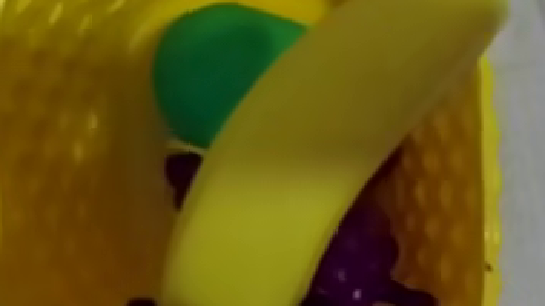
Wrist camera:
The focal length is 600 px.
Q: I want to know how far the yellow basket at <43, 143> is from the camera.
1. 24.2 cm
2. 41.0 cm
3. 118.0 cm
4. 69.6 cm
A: 1
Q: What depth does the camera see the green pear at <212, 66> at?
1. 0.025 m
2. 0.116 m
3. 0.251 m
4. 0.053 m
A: 3
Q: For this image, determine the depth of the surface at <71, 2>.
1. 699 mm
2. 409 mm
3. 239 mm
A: 3
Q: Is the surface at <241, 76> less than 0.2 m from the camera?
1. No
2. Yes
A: 1
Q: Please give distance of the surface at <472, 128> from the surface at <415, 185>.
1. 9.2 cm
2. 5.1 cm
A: 2
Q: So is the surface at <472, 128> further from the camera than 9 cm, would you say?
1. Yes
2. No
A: 1
